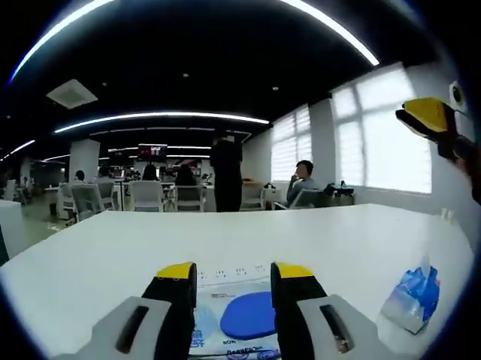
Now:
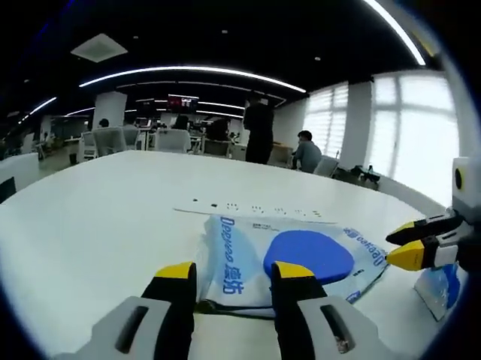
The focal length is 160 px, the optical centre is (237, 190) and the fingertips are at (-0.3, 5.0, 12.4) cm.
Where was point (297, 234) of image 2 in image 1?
[247, 298]
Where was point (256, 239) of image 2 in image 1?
[214, 306]
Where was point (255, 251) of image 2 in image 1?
[213, 315]
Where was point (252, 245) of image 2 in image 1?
[211, 311]
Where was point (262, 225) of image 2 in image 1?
[219, 294]
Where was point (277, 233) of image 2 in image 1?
[231, 300]
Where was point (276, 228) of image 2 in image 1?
[232, 294]
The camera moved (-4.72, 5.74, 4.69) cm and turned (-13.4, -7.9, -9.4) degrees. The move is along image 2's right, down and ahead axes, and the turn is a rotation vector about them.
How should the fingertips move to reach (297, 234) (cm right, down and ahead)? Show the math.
Match in image 1: (247, 298)
Lens distortion: too large to triangulate
Depth ~ 17.7 cm
Right of the camera ~ 7.1 cm
Down from the camera ~ 5.3 cm
Offset = (right, down, depth) - fingertips = (7.1, 5.3, 17.7) - (-0.3, 5.0, 12.4) = (7.4, 0.3, 5.3) cm
Would closing now pinch that exact spot? no
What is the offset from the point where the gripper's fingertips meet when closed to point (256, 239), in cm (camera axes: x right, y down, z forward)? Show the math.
Match in image 1: (214, 306)
Lens distortion: too large to triangulate
Depth ~ 16.3 cm
Right of the camera ~ 2.0 cm
Down from the camera ~ 5.3 cm
Offset = (right, down, depth) - fingertips = (2.0, 5.3, 16.3) - (-0.3, 5.0, 12.4) = (2.3, 0.3, 3.9) cm
Would closing now pinch that exact spot? no
